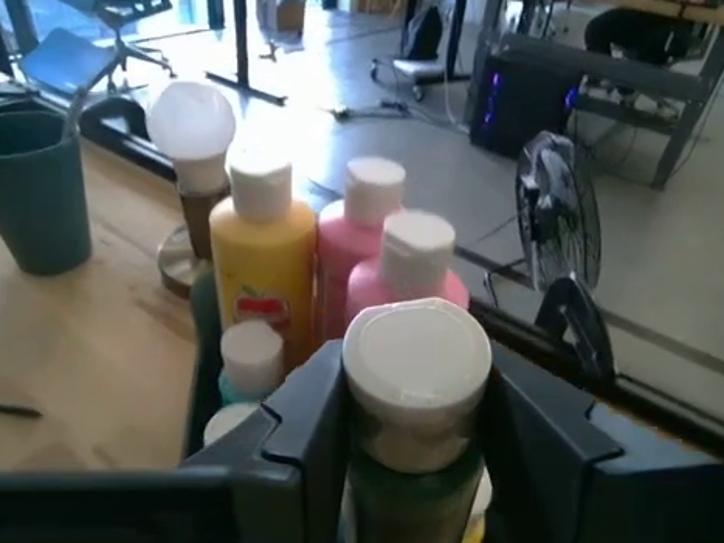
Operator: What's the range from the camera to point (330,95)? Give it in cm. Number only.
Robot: 325.9
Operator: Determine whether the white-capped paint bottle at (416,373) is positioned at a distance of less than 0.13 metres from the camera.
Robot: Yes.
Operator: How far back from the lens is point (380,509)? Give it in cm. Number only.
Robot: 10.1
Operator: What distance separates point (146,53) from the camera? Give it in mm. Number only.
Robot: 3307
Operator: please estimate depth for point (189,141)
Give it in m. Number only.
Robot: 0.329
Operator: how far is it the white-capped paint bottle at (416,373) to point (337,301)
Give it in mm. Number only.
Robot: 159
